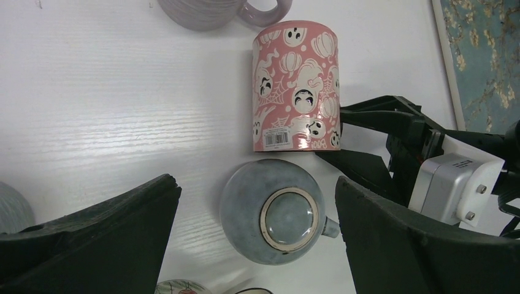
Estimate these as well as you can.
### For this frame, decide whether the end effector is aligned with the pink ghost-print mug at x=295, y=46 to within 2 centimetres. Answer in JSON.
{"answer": false}

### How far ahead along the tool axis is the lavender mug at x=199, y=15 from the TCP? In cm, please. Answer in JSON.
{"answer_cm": 16.6}

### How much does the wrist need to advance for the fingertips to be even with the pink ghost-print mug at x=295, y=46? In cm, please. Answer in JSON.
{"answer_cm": 13.4}

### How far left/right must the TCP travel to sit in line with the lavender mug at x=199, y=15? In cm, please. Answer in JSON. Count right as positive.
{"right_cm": -5.6}

